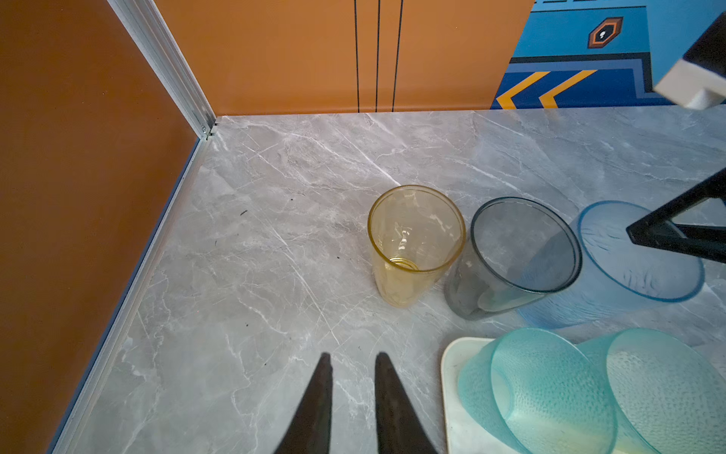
Q1. Reply with right or left: which side of the tall blue tumbler at (631,276) is the tall translucent yellow tumbler at (432,220) on in the image?
A1. left

Q2. Would translating the gripper in the image's +x direction increase its horizontal distance from the frosted teal tumbler at (535,394)? (yes/no)
A2. no

Q3. Take the frosted teal tumbler at (535,394) as the reference point: in the frame, is the tall translucent yellow tumbler at (432,220) up or down from it?
A3. up

Q4. in the picture, is the tall blue tumbler at (631,276) down or up relative to the frosted teal tumbler at (535,394)?
A4. up

